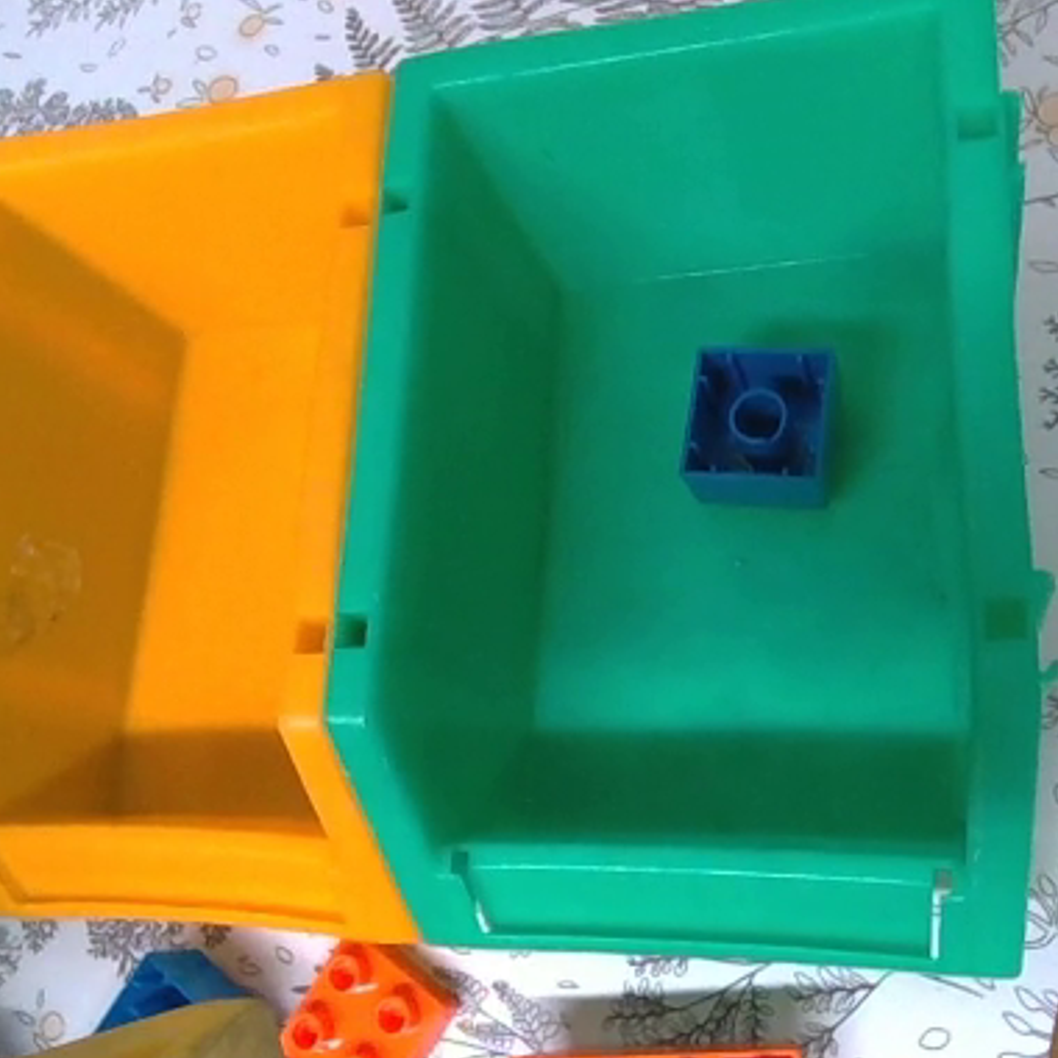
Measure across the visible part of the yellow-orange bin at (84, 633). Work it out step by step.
Actual span ≈ 18.0 cm
Opposite edges: (94, 126), (118, 913)
Span in the image = sqrt((118 - 94)^2 + (913 - 126)^2) = 787 px
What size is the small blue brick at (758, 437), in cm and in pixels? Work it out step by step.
Actual span ≈ 3.4 cm
Opposite edges: (755, 502), (763, 352)
Span in the image = sqrt((763 - 755)^2 + (502 - 352)^2) = 150 px
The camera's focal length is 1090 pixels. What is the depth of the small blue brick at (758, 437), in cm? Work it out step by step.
Distance = focal length * actual span / span in the image = 1090 * 3.4 / 150 = 24.7 cm
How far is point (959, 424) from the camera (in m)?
0.18
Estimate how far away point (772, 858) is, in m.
0.20
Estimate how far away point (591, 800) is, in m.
0.26
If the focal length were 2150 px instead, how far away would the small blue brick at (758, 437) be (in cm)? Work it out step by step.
Distance = focal length * actual span / span in the image = 2150 * 3.4 / 150 = 48.7 cm
